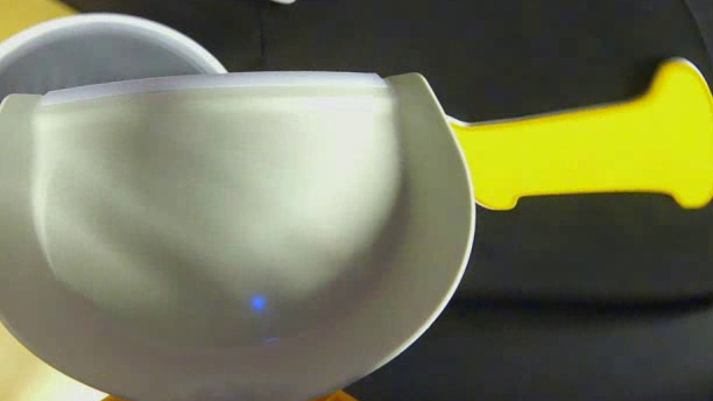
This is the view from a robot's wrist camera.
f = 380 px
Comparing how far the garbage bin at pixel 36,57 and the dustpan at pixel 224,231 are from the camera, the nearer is the dustpan.
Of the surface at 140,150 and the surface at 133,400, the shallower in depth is the surface at 133,400.
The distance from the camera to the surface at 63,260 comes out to 12.1 centimeters.
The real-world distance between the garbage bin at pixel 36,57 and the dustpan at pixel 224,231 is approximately 22.1 centimeters.
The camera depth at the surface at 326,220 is 16.7 centimeters.
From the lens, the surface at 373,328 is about 13.6 centimeters away.
